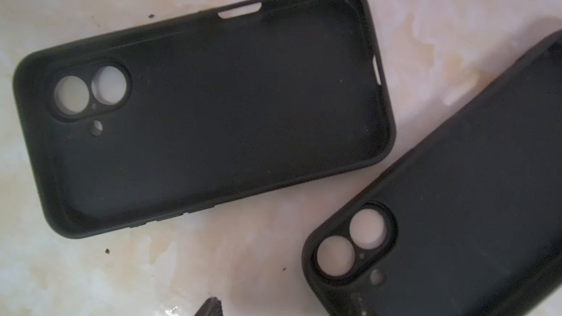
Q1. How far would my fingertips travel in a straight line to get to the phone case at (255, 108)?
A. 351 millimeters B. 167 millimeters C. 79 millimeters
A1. C. 79 millimeters

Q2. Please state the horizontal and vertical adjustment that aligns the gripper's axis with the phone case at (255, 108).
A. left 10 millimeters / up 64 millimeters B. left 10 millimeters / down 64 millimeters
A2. A. left 10 millimeters / up 64 millimeters

